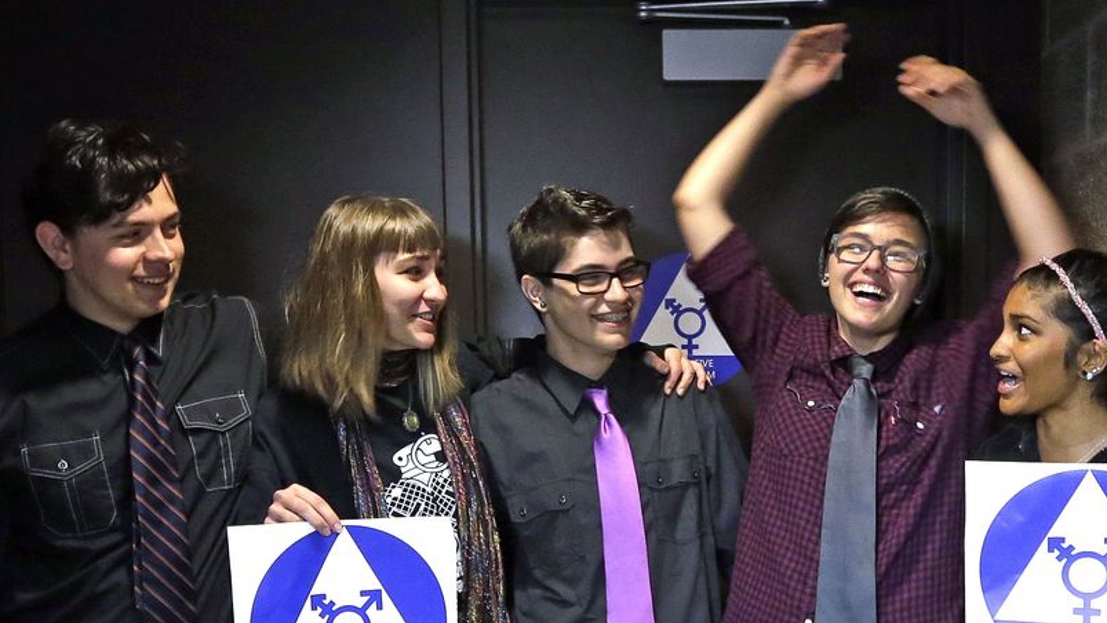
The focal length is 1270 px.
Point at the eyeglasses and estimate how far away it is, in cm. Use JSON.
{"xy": [605, 277], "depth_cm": 175.4}
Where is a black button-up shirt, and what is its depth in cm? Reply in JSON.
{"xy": [72, 561], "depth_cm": 163.7}
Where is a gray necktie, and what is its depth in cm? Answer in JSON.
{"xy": [851, 531], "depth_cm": 170.6}
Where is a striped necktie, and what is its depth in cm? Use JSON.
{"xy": [160, 521], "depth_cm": 164.6}
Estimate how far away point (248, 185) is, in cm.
215.9
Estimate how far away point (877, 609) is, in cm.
171.4
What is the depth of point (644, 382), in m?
1.844
